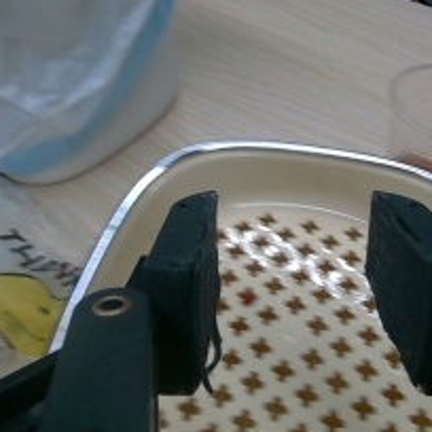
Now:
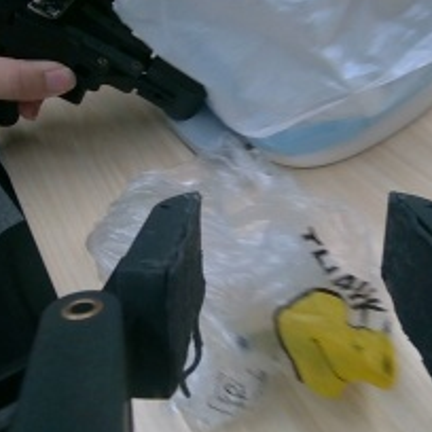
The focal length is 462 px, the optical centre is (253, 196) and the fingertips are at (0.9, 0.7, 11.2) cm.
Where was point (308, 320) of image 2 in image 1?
out of view
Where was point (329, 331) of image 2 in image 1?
[11, 302]
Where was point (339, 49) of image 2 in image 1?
[15, 87]
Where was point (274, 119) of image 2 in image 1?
out of view
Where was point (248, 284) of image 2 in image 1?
out of view
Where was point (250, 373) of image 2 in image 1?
out of view
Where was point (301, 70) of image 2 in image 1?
out of view
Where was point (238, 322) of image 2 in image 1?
out of view
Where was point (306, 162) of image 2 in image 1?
[49, 178]
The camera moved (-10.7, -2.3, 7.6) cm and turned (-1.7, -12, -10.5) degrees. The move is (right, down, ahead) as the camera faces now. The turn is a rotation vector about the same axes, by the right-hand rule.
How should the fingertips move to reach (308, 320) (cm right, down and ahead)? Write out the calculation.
In image 1: out of view, so can't triangulate
Depth by eye ≈ 18.2 cm
Right of the camera = (x - centre x) · depth / focal length = (308 - 253) · 18.2 / 462 = 2.2 cm
Down from the camera = (y - centre y) · depth / focal length = (320 - 196) · 18.2 / 462 = 4.9 cm
Offset = (right, down, depth) - fingertips = (2.2, 4.9, 18.2) - (0.9, 0.7, 11.2) = (1.3, 4.2, 7.0) cm
Between the fingers? no
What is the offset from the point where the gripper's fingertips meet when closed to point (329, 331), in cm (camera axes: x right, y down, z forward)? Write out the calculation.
In image 1: (11, 302)
Lens distortion: small
Without the rotation = (11, 302) rotated by (1.7, 12, 10.5) degrees = (112, 246)
Disparity in x = 112 - 329 = -217 px
Pixels from centre = 112 - 253 = -141 px
Depth = (focal length · move right - pixels from centre · move ahead) / disparity = (462 · (-10.7) - (-141) · 7.6) / (-217) = (-4943.4 - (-1071.6)) / (-217) = -3871.8 / (-217) = 17.8 cm
Right of the camera = (x - centre x) · depth / focal length = (329 - 253) · 17.8 / 462 = 2.9 cm
Down from the camera = (y - centre y) · depth / focal length = (331 - 196) · 17.8 / 462 = 5.2 cm
Offset = (right, down, depth) - fingertips = (2.9, 5.2, 17.8) - (0.9, 0.7, 11.2) = (2.0, 4.5, 6.6) cm
Between the fingers? no
